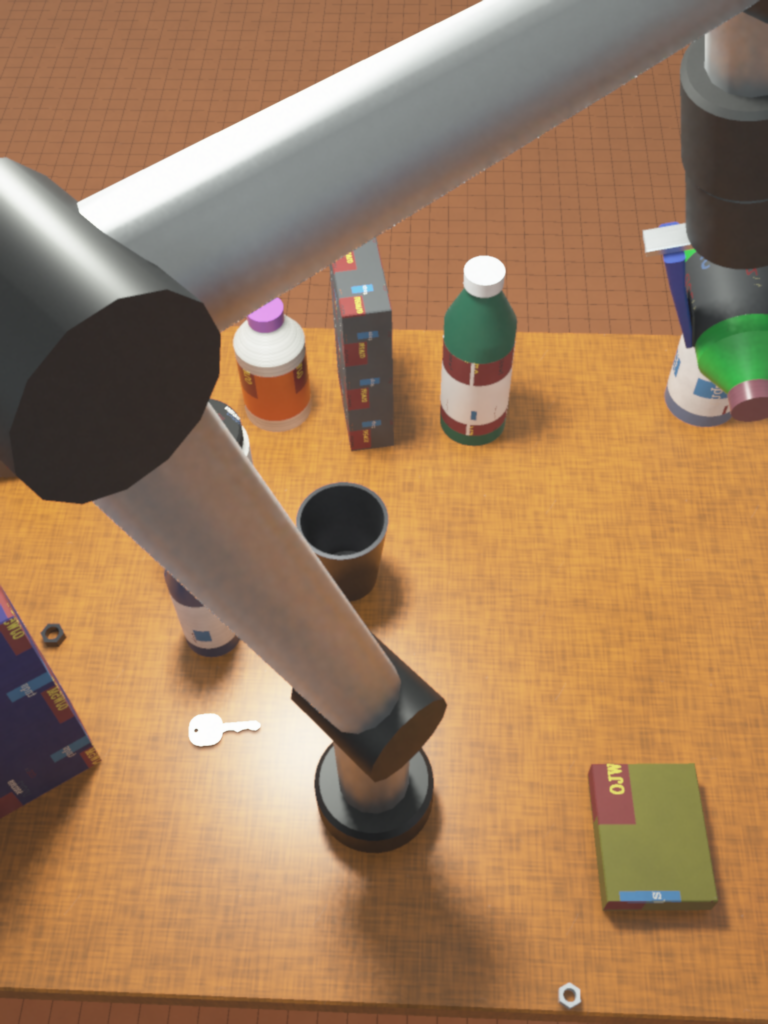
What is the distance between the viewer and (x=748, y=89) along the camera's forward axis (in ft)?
1.681

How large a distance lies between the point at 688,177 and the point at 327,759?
43.6cm

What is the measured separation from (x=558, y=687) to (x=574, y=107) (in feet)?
1.711

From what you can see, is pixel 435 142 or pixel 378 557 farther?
pixel 378 557

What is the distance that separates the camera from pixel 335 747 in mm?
676

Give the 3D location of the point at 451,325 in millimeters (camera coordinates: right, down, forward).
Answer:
(52, -144, 852)

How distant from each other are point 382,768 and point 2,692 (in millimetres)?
234

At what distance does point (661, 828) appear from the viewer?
73.9 cm

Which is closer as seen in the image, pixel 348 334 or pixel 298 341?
pixel 348 334

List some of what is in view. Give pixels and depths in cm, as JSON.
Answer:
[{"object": "box", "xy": [364, 346], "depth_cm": 84.1}, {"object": "bottle", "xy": [731, 332], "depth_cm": 68.7}]

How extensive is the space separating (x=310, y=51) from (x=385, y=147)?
84.82 inches

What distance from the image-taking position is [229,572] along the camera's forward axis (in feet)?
1.261

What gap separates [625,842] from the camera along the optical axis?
73.4 cm

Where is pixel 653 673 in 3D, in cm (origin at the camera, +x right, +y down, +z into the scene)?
(20.2, 12.1, 82.7)

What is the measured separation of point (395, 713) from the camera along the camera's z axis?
607mm

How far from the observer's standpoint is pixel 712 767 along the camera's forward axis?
0.785 meters

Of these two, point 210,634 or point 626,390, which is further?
point 626,390

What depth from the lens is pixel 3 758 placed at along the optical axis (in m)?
0.717
